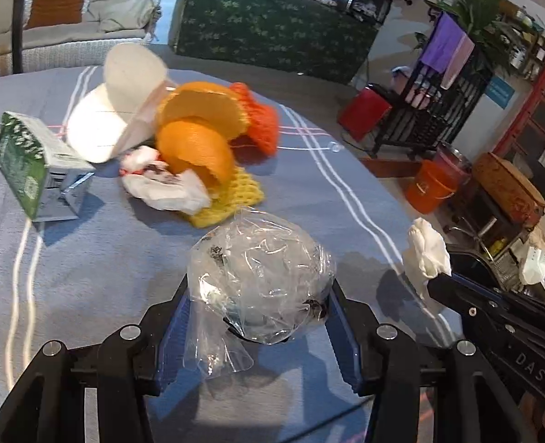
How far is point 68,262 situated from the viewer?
15.9 cm

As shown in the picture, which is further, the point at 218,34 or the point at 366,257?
the point at 218,34

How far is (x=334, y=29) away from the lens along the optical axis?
2146 millimetres

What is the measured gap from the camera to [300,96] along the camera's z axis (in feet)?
6.285

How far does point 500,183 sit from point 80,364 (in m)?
1.797

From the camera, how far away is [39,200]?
142 millimetres

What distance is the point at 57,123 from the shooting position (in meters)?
0.242

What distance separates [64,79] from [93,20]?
1.317m

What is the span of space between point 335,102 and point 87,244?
7.392 ft

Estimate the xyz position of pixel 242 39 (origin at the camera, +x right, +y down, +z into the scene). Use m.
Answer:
(-0.232, -1.468, 1.930)

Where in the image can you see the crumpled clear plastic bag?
(258,271)

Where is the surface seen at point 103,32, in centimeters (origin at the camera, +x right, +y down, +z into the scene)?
(-78.9, -88.5, 92.4)

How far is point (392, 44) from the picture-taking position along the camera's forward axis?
2228mm

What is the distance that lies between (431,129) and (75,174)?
7.123 ft

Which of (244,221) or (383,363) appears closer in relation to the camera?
(383,363)

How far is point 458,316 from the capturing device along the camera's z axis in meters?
0.219

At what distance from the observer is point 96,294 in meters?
0.153
